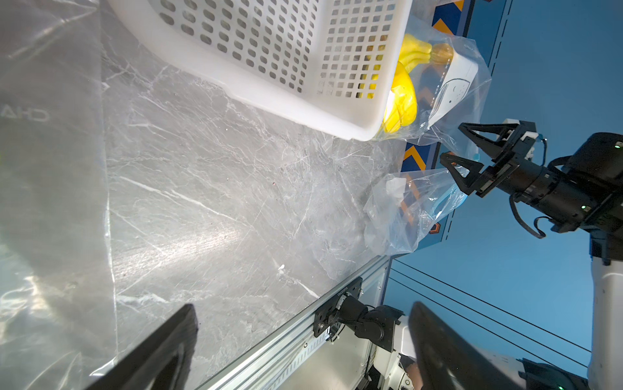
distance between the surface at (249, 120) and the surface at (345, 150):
22cm
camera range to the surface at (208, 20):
20cm
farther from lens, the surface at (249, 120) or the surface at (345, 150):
the surface at (345, 150)
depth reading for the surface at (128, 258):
20cm
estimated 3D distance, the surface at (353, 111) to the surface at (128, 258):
28cm
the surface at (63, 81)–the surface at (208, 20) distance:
12cm
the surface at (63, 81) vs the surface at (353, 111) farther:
the surface at (353, 111)
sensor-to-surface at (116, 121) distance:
17cm
